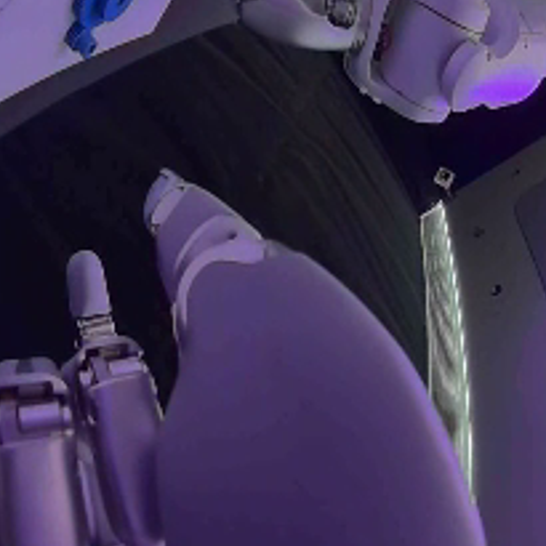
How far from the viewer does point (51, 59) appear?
0.238 m

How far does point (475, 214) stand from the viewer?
8.067 ft

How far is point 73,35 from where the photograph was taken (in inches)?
9.16

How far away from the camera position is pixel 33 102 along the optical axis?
276 millimetres

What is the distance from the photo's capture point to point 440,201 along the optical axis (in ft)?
9.042

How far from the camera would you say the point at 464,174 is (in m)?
2.673

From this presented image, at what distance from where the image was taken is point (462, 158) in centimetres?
264.9
